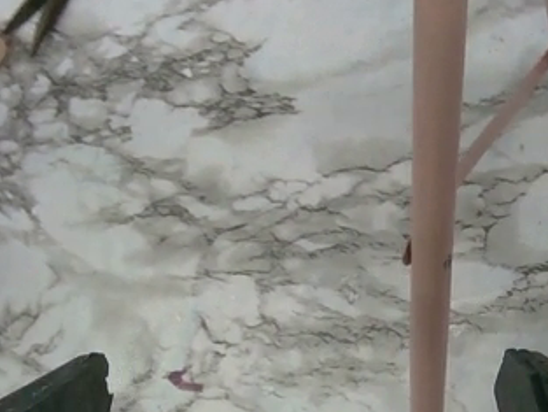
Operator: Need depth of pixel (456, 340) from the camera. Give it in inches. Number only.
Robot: 12.8
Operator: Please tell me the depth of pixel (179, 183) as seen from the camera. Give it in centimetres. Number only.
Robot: 43.8
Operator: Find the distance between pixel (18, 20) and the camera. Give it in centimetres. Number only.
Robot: 55.6
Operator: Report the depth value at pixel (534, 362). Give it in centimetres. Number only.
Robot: 12.9
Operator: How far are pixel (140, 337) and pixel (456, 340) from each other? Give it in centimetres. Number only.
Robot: 19.2
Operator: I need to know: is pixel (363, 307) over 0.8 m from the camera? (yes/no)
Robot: no
